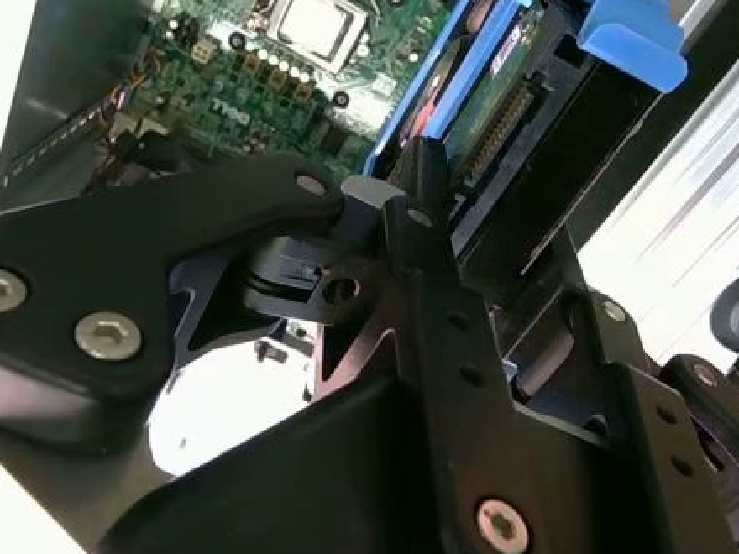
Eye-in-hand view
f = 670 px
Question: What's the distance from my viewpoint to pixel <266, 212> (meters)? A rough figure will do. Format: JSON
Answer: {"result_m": 0.10}

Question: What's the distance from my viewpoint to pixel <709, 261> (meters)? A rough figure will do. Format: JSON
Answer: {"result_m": 0.49}

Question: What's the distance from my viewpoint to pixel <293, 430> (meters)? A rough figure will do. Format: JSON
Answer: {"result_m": 0.07}

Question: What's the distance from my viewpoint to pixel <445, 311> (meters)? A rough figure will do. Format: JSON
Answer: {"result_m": 0.09}

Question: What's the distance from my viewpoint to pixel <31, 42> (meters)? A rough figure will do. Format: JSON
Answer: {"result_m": 0.30}

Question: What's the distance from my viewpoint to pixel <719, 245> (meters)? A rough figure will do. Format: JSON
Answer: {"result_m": 0.48}

